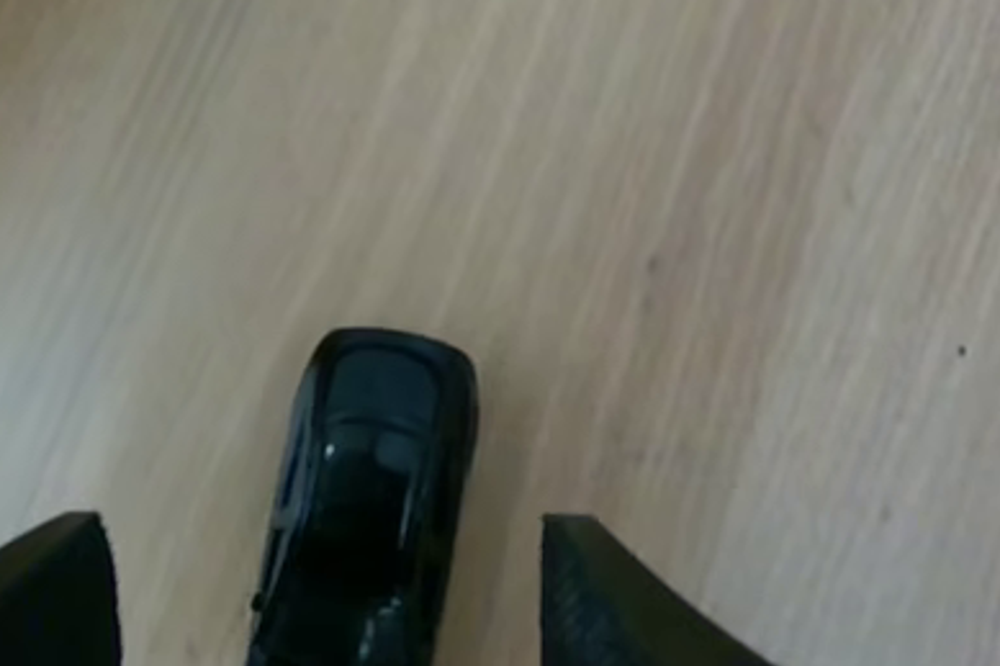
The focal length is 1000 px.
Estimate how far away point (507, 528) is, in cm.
16.1
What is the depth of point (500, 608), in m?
0.159
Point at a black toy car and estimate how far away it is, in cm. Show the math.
Position in the image: (356, 559)
Endpoints: (267, 543), (449, 578)
Span in the image = √((449 − 267)² + (578 − 543)²) = 185 px
Physical span ≈ 2.7 cm
Distance from the camera = focal length × physical span ÷ span in the image = 1000 × 2.7 ÷ 185 = 14.6 cm
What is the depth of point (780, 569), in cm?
15.9
